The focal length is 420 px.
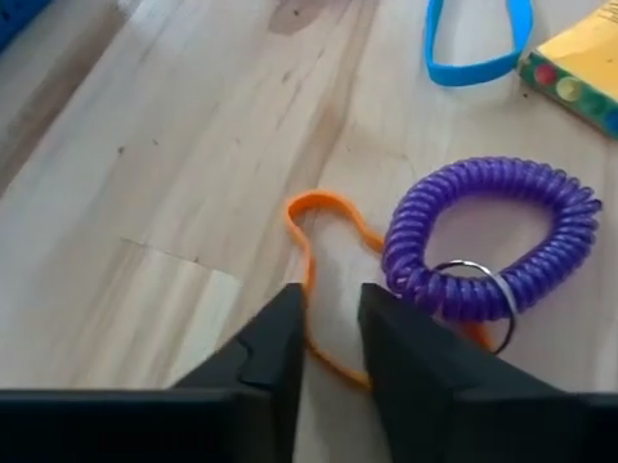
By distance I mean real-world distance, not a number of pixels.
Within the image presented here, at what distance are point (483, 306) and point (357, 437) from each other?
0.043 meters

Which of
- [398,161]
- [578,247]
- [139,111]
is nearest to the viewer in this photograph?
[578,247]

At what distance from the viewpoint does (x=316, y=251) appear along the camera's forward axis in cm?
11.8

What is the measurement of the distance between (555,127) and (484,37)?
43 mm

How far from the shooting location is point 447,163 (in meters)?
0.123

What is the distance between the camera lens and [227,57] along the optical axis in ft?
0.495

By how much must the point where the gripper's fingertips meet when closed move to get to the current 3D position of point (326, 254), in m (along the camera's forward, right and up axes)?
(0.008, -0.001, 0.014)

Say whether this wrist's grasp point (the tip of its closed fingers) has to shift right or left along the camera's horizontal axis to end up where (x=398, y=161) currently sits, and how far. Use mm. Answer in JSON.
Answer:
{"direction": "right", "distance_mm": 21}

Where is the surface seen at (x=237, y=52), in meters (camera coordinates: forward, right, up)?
(0.151, -0.026, 0.066)

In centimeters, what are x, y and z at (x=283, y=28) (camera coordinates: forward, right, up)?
(15.4, -0.9, 7.5)

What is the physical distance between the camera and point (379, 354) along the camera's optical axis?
0.289 feet

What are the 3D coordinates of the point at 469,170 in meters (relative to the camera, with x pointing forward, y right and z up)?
(0.113, 0.043, 0.016)

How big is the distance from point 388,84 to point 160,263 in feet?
0.304

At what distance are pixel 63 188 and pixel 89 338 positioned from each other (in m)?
0.053

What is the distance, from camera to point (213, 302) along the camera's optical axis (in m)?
0.114

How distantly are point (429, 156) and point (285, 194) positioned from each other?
0.144ft

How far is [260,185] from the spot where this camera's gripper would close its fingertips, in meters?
0.044

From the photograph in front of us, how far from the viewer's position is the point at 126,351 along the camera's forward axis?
0.111m

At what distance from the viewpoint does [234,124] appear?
13.8 cm

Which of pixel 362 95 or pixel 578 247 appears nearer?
pixel 578 247

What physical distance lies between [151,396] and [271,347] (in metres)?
0.037

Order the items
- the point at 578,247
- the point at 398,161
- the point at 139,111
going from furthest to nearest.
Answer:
the point at 139,111
the point at 398,161
the point at 578,247

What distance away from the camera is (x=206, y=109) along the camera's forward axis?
0.465 ft

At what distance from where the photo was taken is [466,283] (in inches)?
3.81

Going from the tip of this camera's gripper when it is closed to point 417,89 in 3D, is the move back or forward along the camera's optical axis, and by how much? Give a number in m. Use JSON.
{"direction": "forward", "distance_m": 0.027}

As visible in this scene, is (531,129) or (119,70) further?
(119,70)
